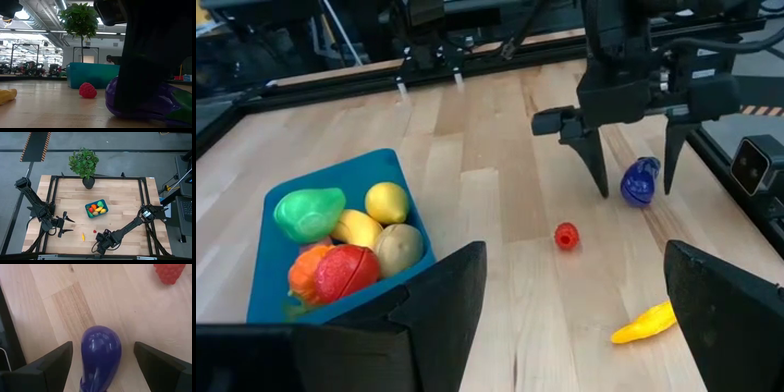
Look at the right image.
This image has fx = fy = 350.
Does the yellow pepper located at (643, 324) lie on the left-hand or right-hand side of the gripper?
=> In the photo, the yellow pepper located at (643, 324) is found to the right of the gripper.
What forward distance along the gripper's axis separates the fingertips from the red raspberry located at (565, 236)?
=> Measured along the approach axis, the fingertips are short of the red raspberry located at (565, 236) by 7.4 inches.
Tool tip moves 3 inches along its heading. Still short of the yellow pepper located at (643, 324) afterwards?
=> Yes.
